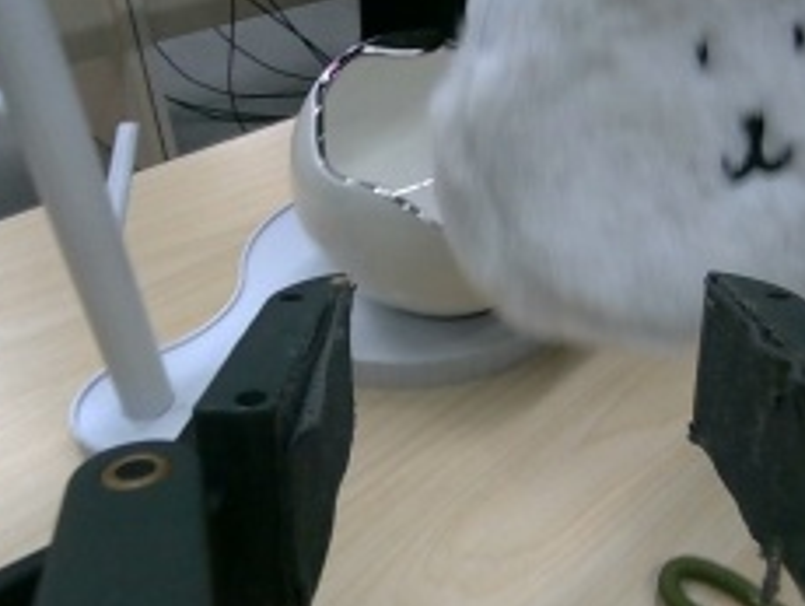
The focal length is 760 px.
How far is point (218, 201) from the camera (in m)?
0.454
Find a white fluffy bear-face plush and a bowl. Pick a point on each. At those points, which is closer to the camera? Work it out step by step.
White fluffy bear-face plush: at (673, 145), depth: about 17.8 cm
Bowl: at (358, 138), depth: about 34.0 cm
Comparison: 17.8 < 34.0
Closer to the camera: white fluffy bear-face plush
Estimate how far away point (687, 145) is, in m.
0.179
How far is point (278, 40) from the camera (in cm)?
235.8
